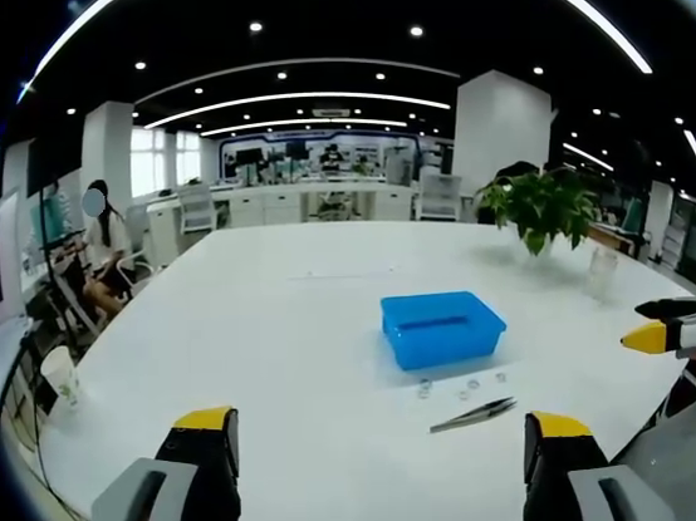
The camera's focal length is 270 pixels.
What's the extra depth of the container @ <444, 325> beyond the tweezers @ <473, 417>? Tell me briefly.
Answer: Relative to the tweezers @ <473, 417>, the container @ <444, 325> is further back by 17.8 centimeters.
Could you estimate how much farther the washers @ <470, 387> is from the camera than point <410, 448>? Tell me briefly.
Answer: Relative to point <410, 448>, the washers @ <470, 387> is further back by 7.4 centimeters.
Is point <356, 168> nearer than 700 centimeters to the camera or not?
Answer: Yep
How far do you reckon point <323, 132> is from the washers @ <470, 387>? Tell me briefly.
Answer: Straight-line distance, point <323, 132> to the washers @ <470, 387>: 589.6 centimeters.
What distance is point <364, 151> from the camera at? Tell me briefly.
Answer: Point <364, 151> is at a depth of 533.1 centimeters.
Tell me the distance between the container @ <444, 325> and point <356, 168>. Tell me briefly.
Answer: The distance separating the container @ <444, 325> and point <356, 168> is roughly 524.6 centimeters.
